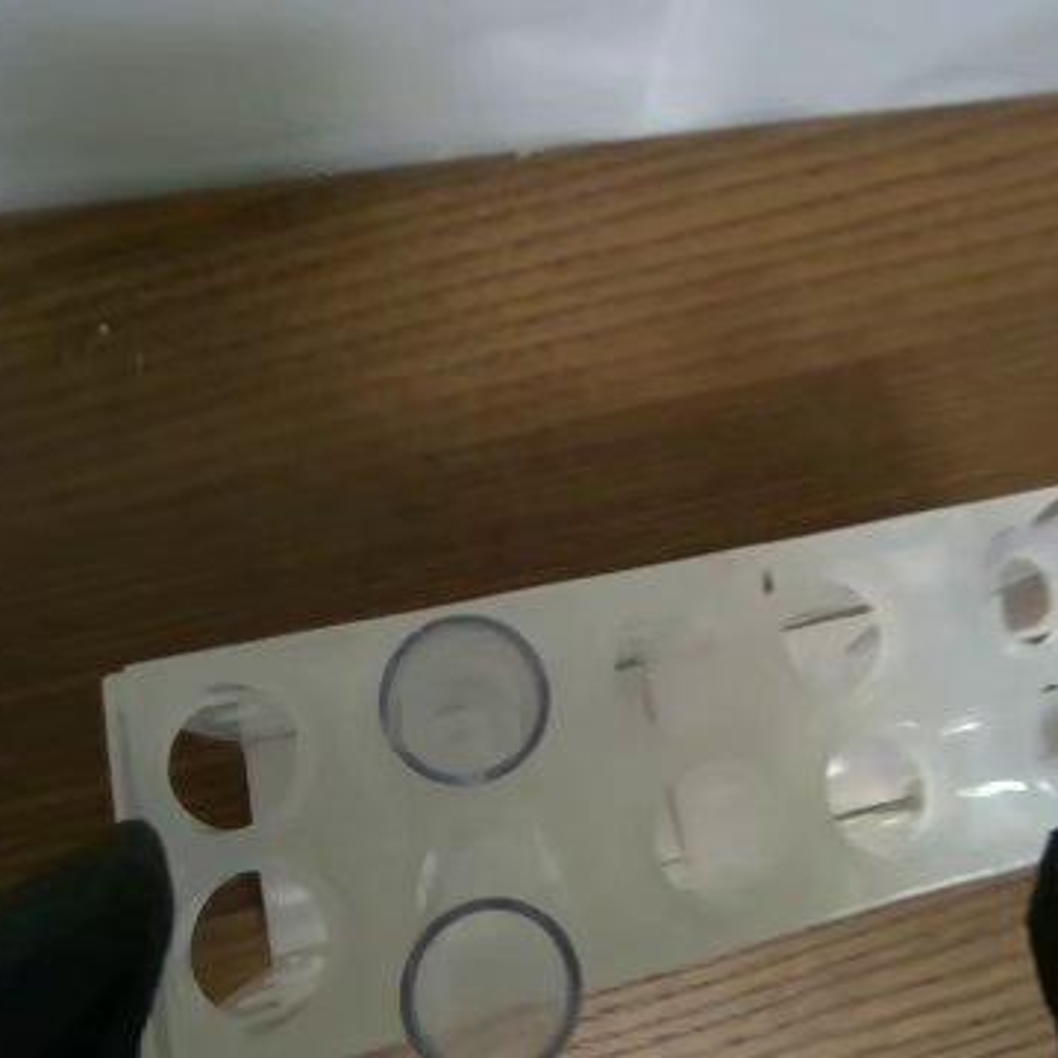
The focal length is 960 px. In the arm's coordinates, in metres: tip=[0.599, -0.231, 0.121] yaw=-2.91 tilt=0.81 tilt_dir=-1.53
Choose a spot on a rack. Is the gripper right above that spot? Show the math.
Rack: at (703, 777)
Where the gripper would land: (561, 875)
Error right in the picture ≈ 0.020 m
Error up in the picture ≈ 0.014 m
Picture right, in the arm's axes = (cos(yaw), sin(yaw)) = (cos(-2.91), sin(-2.91)) = (-0.973, -0.230)
Picture up, in the arm's axes = (-sin(yaw), cos(yaw)) = (0.230, -0.973)
Move = error right × picture right + error up × picture up = 0.020 × (-0.973, -0.230) + 0.014 × (0.230, -0.973) = (-0.016, -0.018) m
Goal = tip + move = (0.599, -0.231) + (-0.016, -0.018) = (0.583, -0.249) m
Distance to move = √((-0.016)² + (-0.018)²) = 0.024 m
Lined up (within 0.02 m)? 0.024 ≥ 0.02, so no
